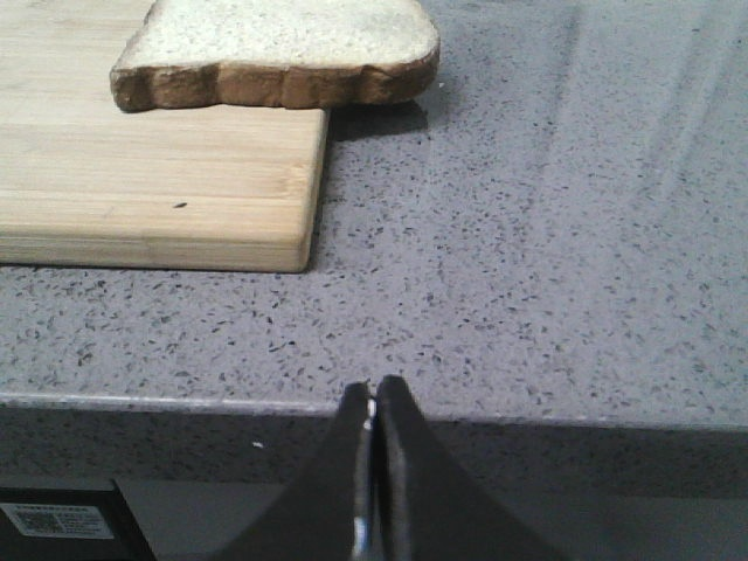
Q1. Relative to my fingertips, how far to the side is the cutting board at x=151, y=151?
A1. Left 85 mm.

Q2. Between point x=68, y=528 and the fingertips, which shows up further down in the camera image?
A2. Point x=68, y=528.

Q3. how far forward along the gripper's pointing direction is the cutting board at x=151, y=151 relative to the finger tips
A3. About 118 mm.

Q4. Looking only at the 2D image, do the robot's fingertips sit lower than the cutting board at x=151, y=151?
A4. Yes.

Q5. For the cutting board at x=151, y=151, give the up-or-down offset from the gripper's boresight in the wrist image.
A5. Up 36 mm.

